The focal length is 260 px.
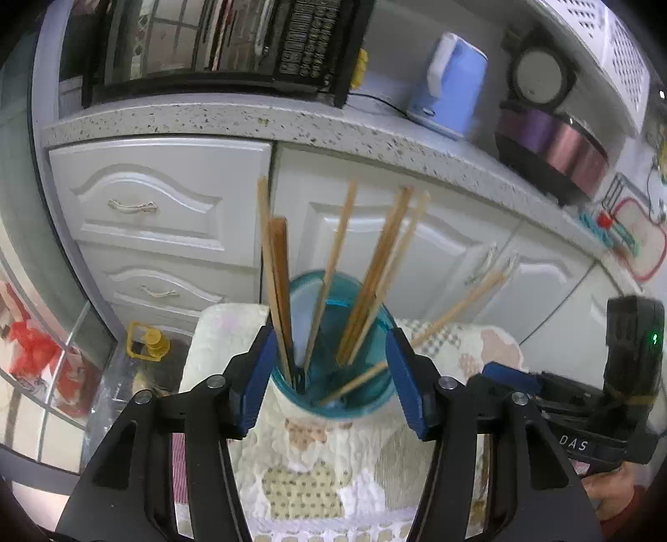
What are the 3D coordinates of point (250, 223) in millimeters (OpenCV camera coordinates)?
(-115, -70, 354)

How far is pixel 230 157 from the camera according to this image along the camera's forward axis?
0.921ft

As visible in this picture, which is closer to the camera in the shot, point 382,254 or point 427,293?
point 382,254

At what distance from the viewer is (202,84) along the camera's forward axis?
29.2 centimetres

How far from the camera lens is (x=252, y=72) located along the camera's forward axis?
0.931ft

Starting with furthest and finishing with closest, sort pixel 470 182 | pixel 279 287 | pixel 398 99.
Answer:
pixel 398 99 > pixel 470 182 > pixel 279 287

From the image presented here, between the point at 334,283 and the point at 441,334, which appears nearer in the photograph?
the point at 334,283

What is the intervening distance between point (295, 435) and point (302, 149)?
1.111 ft

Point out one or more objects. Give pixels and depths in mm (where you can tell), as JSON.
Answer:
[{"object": "rice cooker", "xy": [550, 138]}, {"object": "microwave", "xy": [217, 42]}, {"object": "blue kettle", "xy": [455, 84], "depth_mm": 389}, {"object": "darker brown chopstick", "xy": [282, 288], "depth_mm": 181}, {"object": "patterned quilted cloth", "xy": [317, 471], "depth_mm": 213}, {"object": "speckled countertop", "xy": [250, 121], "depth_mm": 252}]

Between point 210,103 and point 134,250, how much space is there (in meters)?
0.315

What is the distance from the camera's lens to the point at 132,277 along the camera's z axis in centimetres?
43.3

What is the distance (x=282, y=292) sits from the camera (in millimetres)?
183

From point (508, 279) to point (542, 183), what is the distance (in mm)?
255

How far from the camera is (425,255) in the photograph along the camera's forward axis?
0.430 meters

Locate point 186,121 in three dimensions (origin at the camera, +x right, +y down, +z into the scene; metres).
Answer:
(-0.175, -0.185, 0.239)

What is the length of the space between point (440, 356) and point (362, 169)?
0.300m

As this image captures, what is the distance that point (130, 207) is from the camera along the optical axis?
1.017ft

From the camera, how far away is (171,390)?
0.462 meters
